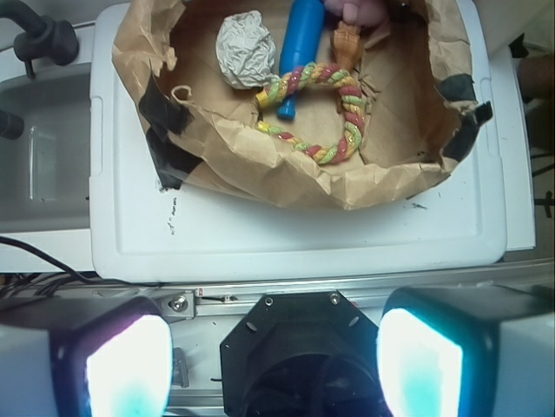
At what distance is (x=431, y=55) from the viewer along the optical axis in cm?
19.2

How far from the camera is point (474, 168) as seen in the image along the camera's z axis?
0.946ft

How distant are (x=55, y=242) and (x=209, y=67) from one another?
26.3cm

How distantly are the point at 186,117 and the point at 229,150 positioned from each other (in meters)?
0.037

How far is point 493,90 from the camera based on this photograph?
288mm

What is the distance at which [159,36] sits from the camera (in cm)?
20.8

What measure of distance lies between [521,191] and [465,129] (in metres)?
0.186

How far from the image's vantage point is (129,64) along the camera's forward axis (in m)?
0.199

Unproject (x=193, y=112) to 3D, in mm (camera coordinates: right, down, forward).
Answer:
(-46, -65, 185)

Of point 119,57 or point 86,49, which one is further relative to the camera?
point 86,49

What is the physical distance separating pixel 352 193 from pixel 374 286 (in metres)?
0.141

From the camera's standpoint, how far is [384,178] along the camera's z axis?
0.190 m

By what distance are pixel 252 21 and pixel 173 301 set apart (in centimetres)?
28.5

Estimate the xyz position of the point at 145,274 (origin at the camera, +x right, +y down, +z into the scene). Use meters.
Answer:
(-0.123, 0.064, 0.294)

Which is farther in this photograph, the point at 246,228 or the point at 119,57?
the point at 246,228

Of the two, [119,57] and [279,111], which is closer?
[119,57]

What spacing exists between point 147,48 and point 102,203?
16.9cm

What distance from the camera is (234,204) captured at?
0.292 m

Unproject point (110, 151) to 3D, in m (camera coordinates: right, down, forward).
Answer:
(-0.163, -0.065, 0.299)

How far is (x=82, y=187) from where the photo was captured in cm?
31.8

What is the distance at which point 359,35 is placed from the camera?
281 mm
